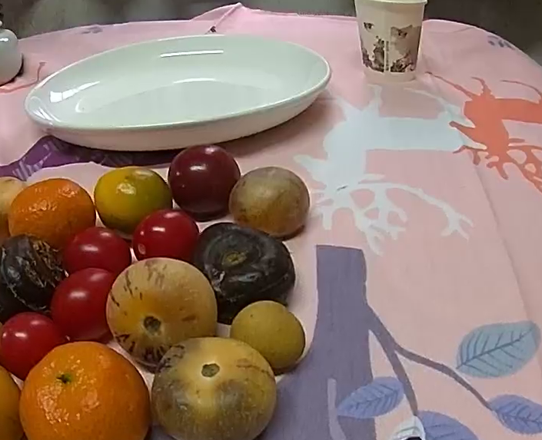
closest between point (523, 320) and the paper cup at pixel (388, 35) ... point (523, 320)
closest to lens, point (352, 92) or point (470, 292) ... point (470, 292)
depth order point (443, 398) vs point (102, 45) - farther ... point (102, 45)
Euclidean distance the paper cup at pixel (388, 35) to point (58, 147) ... 31cm
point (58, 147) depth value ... 34cm
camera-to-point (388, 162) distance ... 30cm
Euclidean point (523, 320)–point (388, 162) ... 14cm
